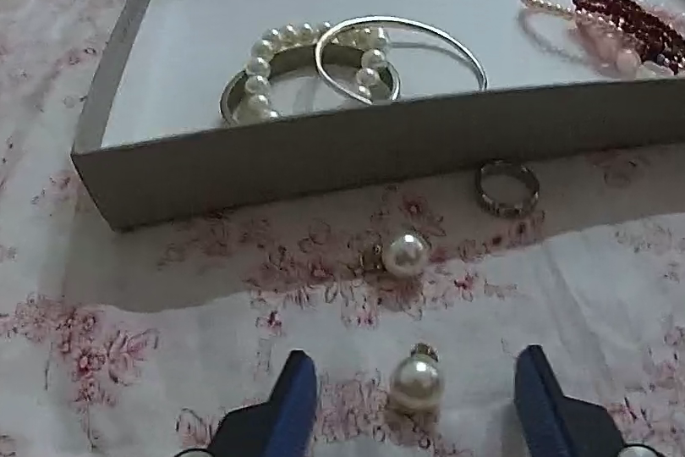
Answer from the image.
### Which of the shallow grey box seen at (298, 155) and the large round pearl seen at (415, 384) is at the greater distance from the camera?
shallow grey box

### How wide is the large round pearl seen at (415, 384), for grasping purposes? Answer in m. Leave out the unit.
0.013

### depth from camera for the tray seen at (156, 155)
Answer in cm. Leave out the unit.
13.6

